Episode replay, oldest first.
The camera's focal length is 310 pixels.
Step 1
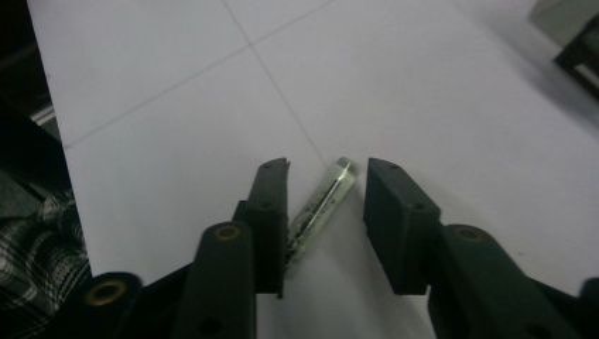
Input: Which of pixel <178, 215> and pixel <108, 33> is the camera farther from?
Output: pixel <108, 33>
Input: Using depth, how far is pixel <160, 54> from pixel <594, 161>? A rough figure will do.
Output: 20 cm
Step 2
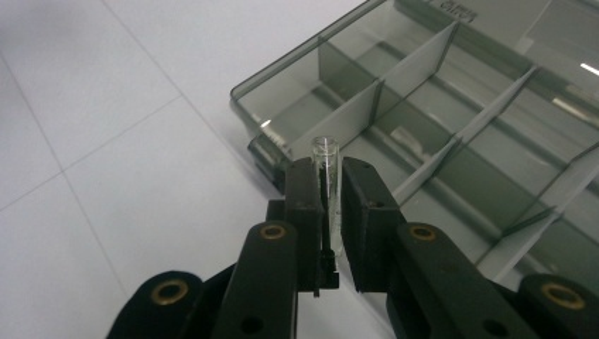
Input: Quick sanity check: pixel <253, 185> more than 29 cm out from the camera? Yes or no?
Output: no
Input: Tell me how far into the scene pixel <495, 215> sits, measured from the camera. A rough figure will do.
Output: 15 cm
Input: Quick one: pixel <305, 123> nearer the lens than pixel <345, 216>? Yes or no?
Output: no
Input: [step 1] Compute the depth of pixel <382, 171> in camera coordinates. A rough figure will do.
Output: 9 cm
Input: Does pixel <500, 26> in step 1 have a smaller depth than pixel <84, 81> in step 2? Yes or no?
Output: yes
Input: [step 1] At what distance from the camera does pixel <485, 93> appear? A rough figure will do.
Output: 13 cm
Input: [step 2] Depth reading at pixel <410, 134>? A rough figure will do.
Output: 17 cm
